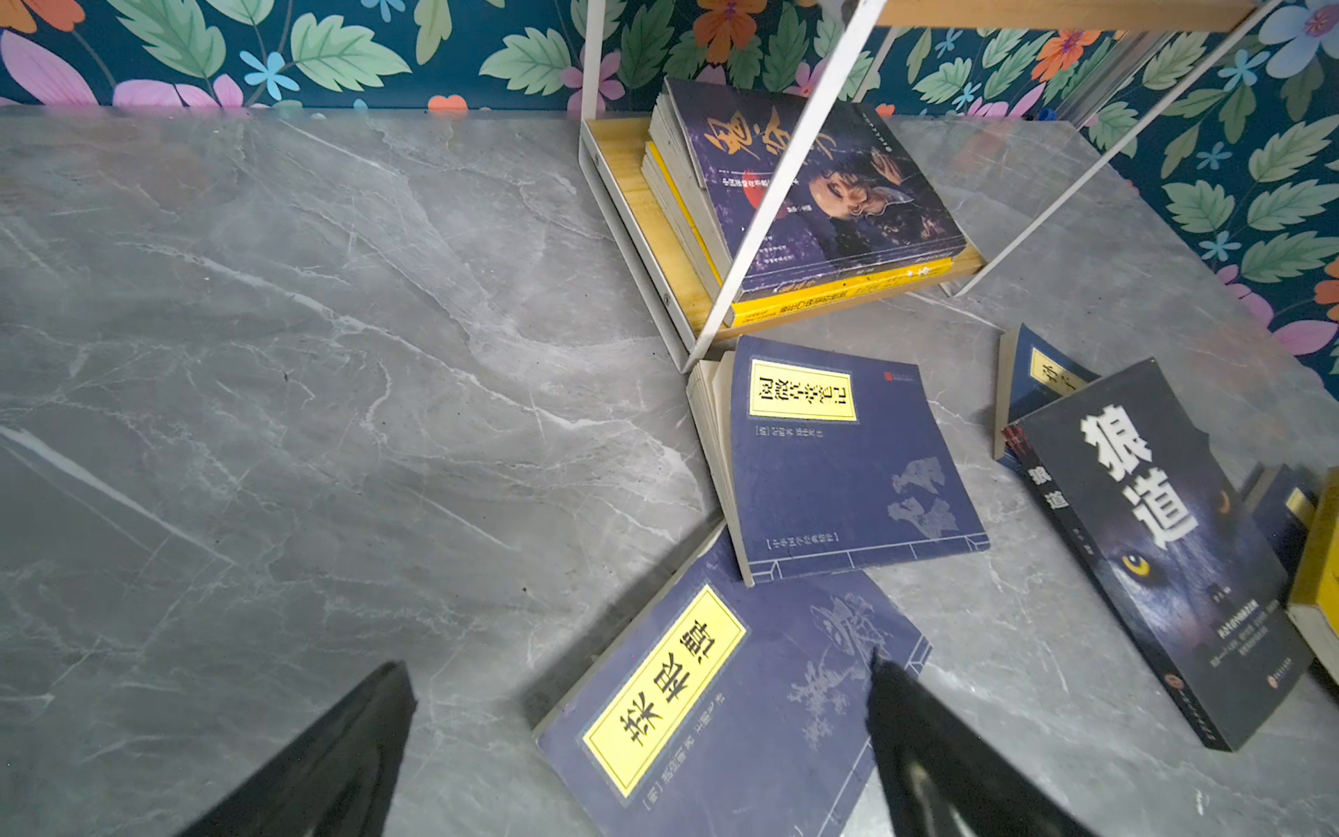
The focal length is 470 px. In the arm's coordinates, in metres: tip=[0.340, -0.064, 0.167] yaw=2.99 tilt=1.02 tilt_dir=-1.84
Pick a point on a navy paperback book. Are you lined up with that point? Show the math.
Navy paperback book: at (783, 724)
Spot straight below the gripper: (581, 714)
Offset right in the picture ≈ 0.101 m
Offset up in the picture ≈ -0.005 m
Picture right, in the arm's axes = (cos(yaw), sin(yaw)) = (cos(2.99), sin(2.99)) = (-0.989, 0.151)
Picture up, in the arm's axes = (-sin(yaw), cos(yaw)) = (-0.151, -0.989)
Move = offset right * picture right + offset up * picture up = 0.101 * (-0.989, 0.151) + (-0.005) * (-0.151, -0.989) = (-0.099, 0.020) m
Target = tip + move = (0.340, -0.064) + (-0.099, 0.020) = (0.241, -0.044) m
Distance to move = sqrt((-0.099)^2 + 0.020^2) = 0.101 m
Lined up (within 0.02 m)? 0.101 >= 0.02, so no
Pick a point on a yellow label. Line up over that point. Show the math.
Yellow label: at (663, 689)
Spot straight below the gripper: (581, 714)
Offset right in the picture ≈ 0.039 m
Offset up in the picture ≈ 0.009 m
Picture right, in the arm's axes = (cos(yaw), sin(yaw)) = (cos(2.99), sin(2.99)) = (-0.989, 0.151)
Picture up, in the arm's axes = (-sin(yaw), cos(yaw)) = (-0.151, -0.989)
Move = offset right * picture right + offset up * picture up = 0.039 * (-0.989, 0.151) + 0.009 * (-0.151, -0.989) = (-0.040, -0.003) m
Target = tip + move = (0.340, -0.064) + (-0.040, -0.003) = (0.300, -0.067) m
Distance to move = sqrt((-0.040)^2 + (-0.003)^2) = 0.040 m
Lined up before the move (within 0.02 m)? 0.040 >= 0.02, so no
